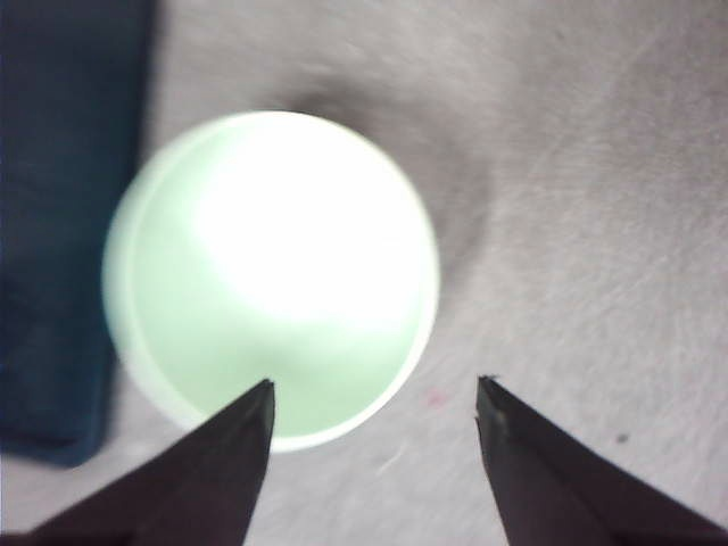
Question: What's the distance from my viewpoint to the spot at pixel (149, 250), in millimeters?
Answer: 233 mm

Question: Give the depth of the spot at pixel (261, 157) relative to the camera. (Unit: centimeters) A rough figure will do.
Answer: 24 cm

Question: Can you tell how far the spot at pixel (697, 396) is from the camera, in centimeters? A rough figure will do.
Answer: 24 cm

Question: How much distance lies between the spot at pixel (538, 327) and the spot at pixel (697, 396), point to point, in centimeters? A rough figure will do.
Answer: 8 cm

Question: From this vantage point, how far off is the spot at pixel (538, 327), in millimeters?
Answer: 247 mm

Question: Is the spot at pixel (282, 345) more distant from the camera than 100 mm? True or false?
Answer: true

